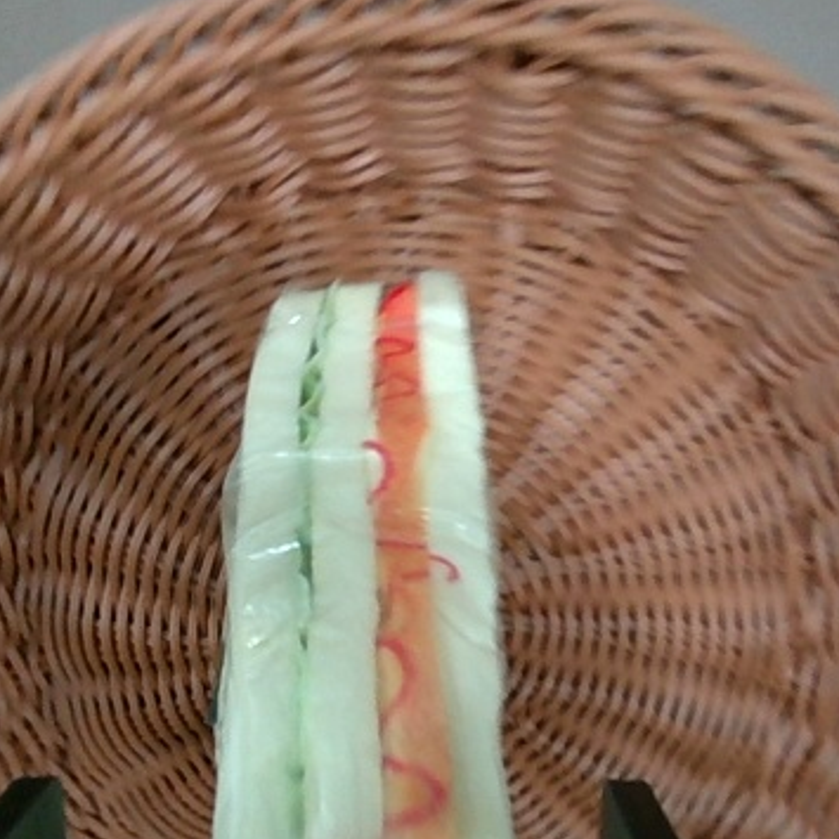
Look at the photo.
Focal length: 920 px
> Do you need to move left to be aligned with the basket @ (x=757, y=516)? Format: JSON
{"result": false}
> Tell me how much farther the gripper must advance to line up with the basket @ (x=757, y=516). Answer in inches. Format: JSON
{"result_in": 3.5}
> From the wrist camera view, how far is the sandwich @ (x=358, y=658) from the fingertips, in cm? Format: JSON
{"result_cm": 2.7}
